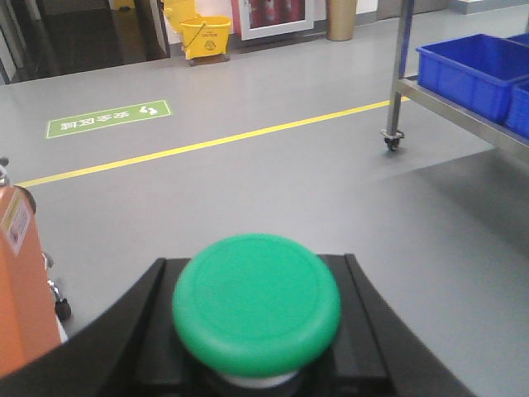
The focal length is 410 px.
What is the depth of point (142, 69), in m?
3.43
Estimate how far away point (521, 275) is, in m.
1.38
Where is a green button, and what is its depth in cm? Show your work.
Pixel: (256, 299)
Edges: (173, 305), (340, 305)
Span in pixels = 340 - 173 = 167 px
Real span: about 3.6 cm
Distance = focal length * real span / span in pixels = 410 * 3.6 / 167 = 8.8 cm
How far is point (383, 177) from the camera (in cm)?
190.0
